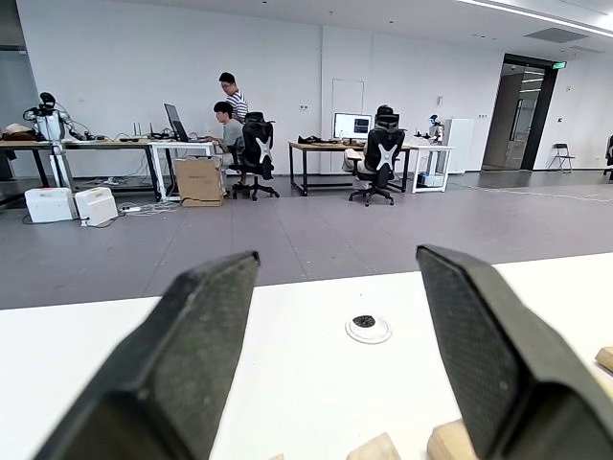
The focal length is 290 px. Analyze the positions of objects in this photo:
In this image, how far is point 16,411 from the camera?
268 mm

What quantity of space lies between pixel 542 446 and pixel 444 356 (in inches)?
1.16

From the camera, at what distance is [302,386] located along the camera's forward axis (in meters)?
0.299

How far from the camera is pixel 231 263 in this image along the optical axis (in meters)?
0.083

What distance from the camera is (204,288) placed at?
0.067 metres

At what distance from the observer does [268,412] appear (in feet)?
0.893

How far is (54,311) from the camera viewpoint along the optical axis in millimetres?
403

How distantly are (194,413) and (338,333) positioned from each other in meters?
0.325

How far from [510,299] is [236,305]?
6.7 centimetres

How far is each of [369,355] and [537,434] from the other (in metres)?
0.306

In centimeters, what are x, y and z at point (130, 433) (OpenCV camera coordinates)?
(-3.3, 3.4, 5.2)

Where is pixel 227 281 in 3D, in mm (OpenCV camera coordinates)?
(-24, 9, 77)

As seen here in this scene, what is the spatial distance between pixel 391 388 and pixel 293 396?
3.97 inches

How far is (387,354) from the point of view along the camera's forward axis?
13.60 inches

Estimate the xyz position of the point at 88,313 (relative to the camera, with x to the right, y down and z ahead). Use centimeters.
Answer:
(-31.7, 9.4, 40.4)

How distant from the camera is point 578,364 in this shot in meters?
0.051

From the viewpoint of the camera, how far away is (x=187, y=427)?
6.0 cm
